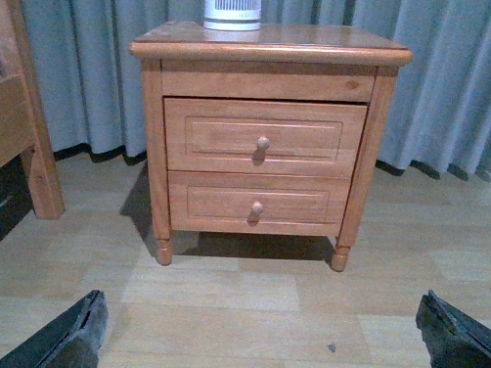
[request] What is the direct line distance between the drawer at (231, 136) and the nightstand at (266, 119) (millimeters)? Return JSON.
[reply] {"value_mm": 71}
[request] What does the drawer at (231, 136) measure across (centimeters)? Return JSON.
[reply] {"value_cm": 14}
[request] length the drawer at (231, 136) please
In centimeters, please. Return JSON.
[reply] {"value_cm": 36}
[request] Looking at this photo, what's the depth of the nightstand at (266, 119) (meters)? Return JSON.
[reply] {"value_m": 0.71}
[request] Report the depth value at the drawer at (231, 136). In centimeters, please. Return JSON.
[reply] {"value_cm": 73}
